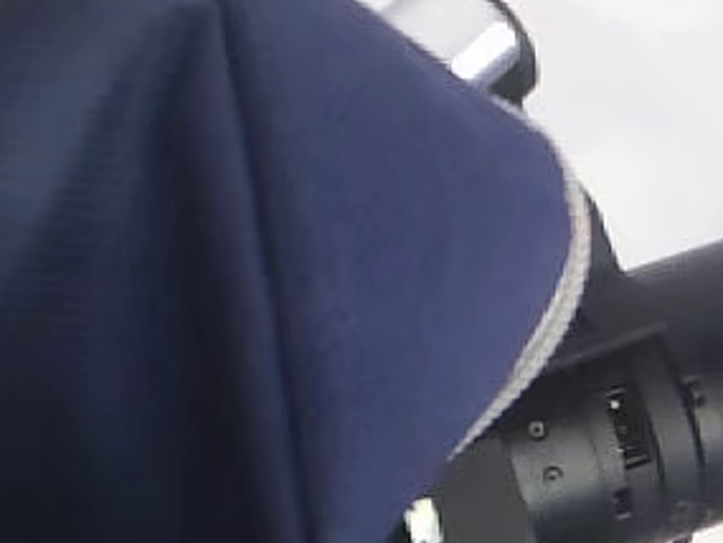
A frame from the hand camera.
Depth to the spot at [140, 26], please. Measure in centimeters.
~11.6 centimeters
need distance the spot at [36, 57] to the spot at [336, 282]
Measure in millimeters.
~36 millimeters
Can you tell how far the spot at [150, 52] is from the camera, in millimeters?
~116 millimeters
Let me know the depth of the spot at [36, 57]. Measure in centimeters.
~11.6 centimeters
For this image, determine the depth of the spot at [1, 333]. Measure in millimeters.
~116 millimeters
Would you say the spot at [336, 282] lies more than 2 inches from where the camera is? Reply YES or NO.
YES
